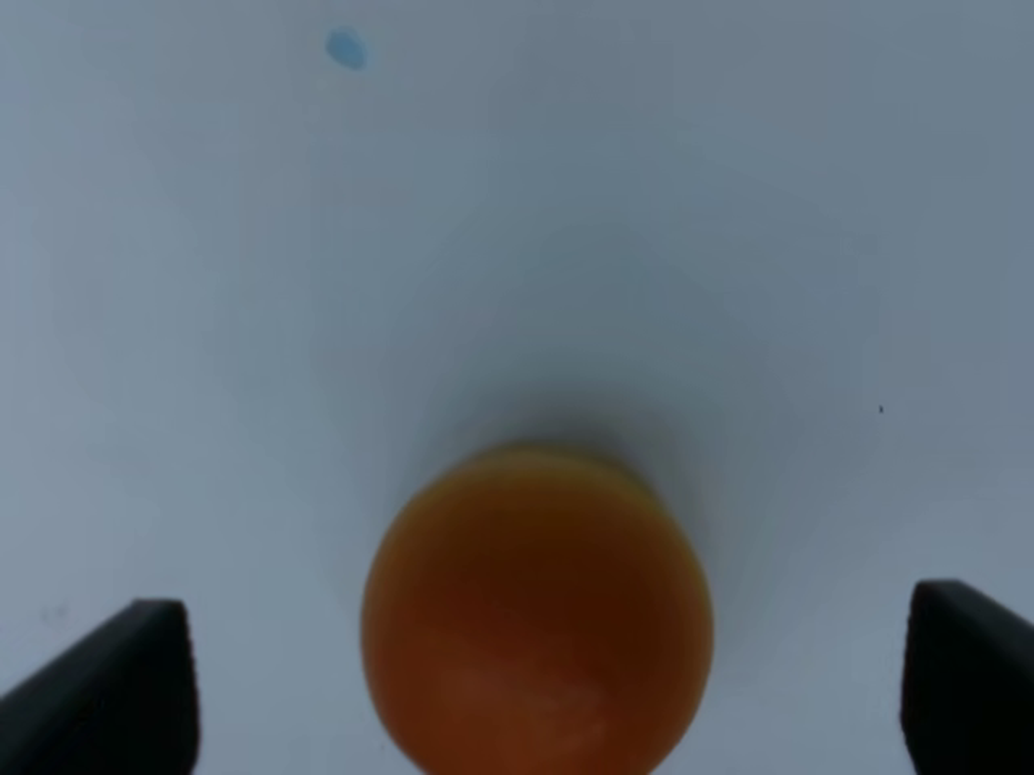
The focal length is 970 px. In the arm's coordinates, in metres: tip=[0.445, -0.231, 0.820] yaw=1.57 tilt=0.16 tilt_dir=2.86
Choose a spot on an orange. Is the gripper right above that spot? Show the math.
Orange: pixel (537, 604)
Where the gripper would land: (520, 458)
Error right in the image ~ 0.001 m
Error up in the image ~ -0.017 m
Image right, in the arm's axes = (cos(yaw), sin(yaw)) = (cos(1.57), sin(1.57)) = (0.001, 1.000)
Image up, in the arm's axes = (-sin(yaw), cos(yaw)) = (-1.000, 0.001)
Move = error right * image right + error up * image up = 0.001 * (0.001, 1.000) + (-0.017) * (-1.000, 0.001) = (0.017, 0.001) m
New position = tip + move = (0.445, -0.231) + (0.017, 0.001) = (0.462, -0.230) m
Length of the move = sqrt(0.017**2 + 0.001**2) = 0.017 m
Lined up (within 0.02 m)? 0.017 < 0.02, so yes
